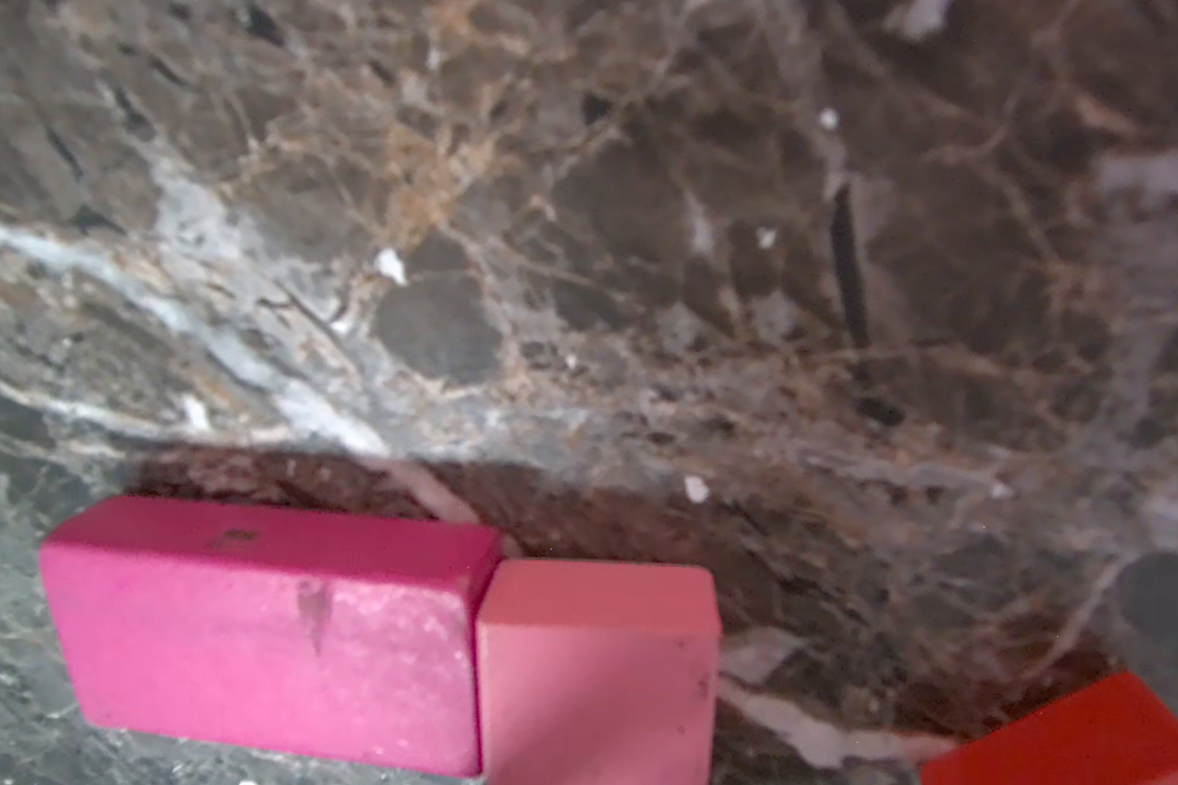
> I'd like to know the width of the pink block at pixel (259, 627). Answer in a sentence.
For the pink block at pixel (259, 627), the width is 3.1 cm.
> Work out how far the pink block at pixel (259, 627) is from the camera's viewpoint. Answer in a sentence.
From where the picture was taken, the pink block at pixel (259, 627) is about 8.4 cm away.
